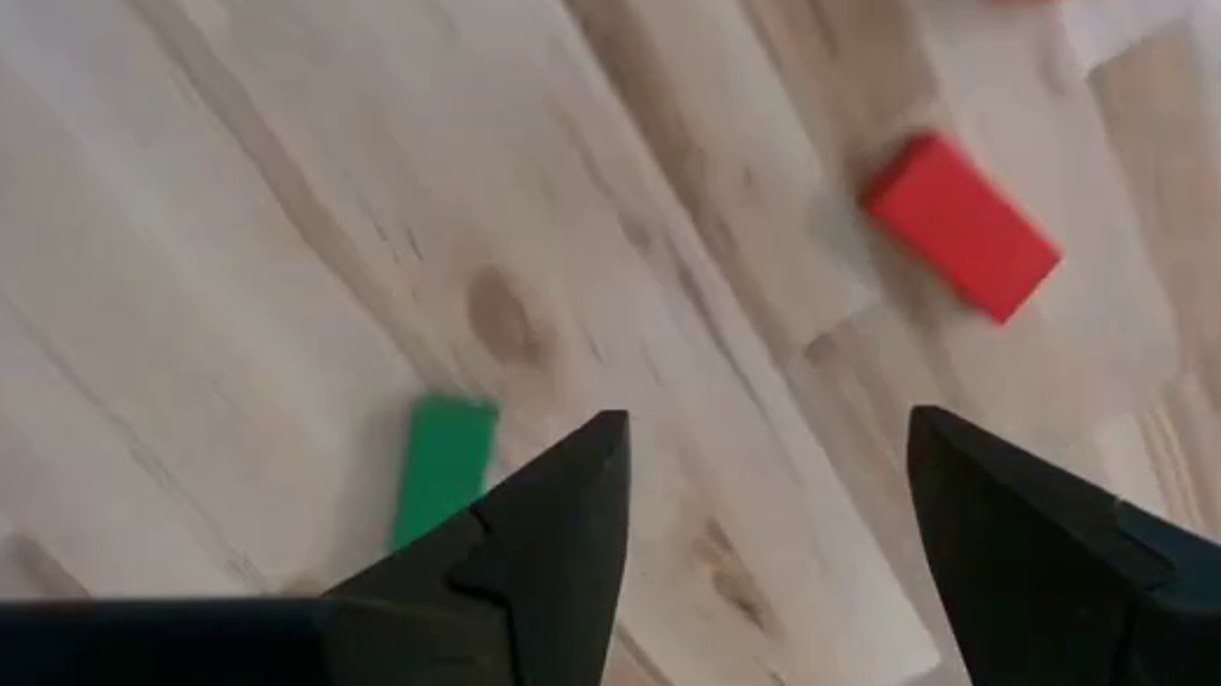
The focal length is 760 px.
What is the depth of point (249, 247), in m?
0.217
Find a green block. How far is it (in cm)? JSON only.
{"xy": [450, 438], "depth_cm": 23.4}
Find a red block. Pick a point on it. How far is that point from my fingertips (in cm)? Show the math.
Where the fingertips would meet: pixel (782, 437), depth ≈ 10.9 cm
Red block: pixel (934, 202), depth ≈ 23.0 cm
Forward = object depth − fingertip depth = 23.0 − 10.9 = 12.1 cm
Right of the fingertips ≈ 5.8 cm
Down from the fingertips ≈ -5.1 cm
Distance = √(forward² + right² + down²) = √(12.1² + 5.8² + (-5.1)²) = 14.4 cm
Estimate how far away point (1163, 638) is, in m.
0.056
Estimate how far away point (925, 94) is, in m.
0.236
